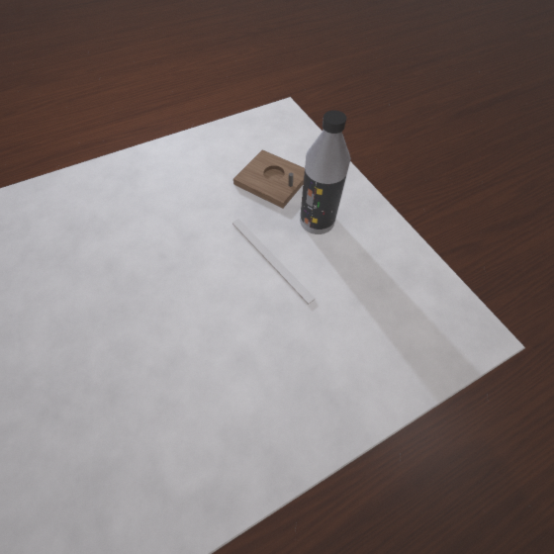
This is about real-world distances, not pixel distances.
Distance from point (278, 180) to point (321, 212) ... 14.7 centimetres
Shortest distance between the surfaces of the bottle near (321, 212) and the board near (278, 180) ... 3.7 centimetres
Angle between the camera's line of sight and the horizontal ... 61 degrees
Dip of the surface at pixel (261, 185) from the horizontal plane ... 1 degree
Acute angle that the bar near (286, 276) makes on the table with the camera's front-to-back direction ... 39 degrees
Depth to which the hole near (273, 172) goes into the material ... 0.9 centimetres
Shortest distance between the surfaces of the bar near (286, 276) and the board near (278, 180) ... 7.0 centimetres
